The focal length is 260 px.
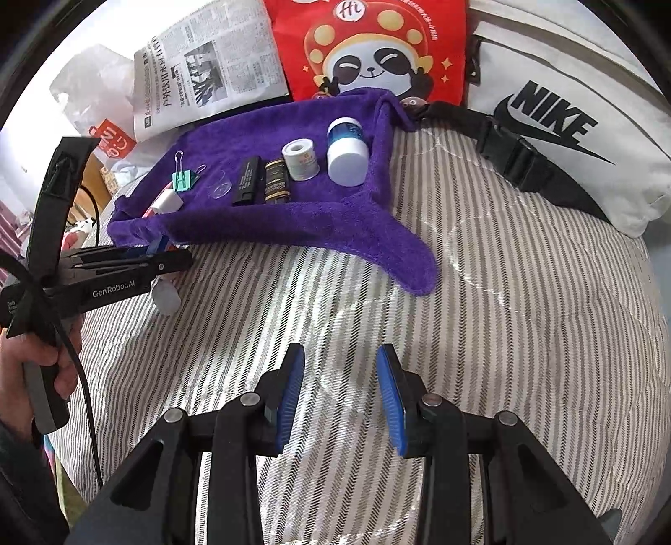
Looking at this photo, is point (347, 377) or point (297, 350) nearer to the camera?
point (297, 350)

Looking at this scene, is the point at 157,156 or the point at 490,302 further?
the point at 157,156

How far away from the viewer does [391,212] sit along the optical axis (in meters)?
0.195

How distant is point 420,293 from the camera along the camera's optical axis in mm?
152

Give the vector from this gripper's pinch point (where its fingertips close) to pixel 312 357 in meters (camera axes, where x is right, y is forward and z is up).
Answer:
(-0.018, 0.020, -0.007)

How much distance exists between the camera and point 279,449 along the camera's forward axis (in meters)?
0.065

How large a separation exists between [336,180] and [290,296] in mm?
104

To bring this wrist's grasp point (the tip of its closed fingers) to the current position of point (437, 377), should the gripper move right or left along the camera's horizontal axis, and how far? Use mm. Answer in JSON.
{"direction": "right", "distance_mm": 52}

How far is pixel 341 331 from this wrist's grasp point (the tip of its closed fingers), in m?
0.026

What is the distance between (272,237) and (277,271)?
0.086ft

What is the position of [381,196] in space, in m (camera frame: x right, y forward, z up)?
(0.026, 0.160, 0.058)

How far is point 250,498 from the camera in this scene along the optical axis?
41mm

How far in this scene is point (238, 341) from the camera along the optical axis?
16.3 centimetres

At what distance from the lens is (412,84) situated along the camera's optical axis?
0.230m

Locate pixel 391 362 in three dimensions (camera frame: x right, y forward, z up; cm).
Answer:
(2.1, 10.1, -3.2)

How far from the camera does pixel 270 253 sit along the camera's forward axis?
194 millimetres

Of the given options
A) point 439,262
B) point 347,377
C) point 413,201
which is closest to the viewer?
point 347,377

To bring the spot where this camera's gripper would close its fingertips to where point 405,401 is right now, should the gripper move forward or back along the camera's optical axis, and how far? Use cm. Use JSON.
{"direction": "back", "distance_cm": 5.1}

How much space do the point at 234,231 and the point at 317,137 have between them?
16.3 centimetres

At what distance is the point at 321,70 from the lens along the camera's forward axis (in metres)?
0.236

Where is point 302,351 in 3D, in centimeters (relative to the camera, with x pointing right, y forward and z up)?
(-1.7, 11.3, -3.0)

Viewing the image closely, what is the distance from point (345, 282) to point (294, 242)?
5.1 cm

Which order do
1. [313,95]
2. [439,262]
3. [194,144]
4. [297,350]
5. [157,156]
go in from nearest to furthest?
[297,350], [439,262], [313,95], [194,144], [157,156]

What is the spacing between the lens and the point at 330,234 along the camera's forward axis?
167 mm

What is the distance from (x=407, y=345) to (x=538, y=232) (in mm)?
148

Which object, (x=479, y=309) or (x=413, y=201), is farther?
(x=413, y=201)

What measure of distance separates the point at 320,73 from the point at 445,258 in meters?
0.274
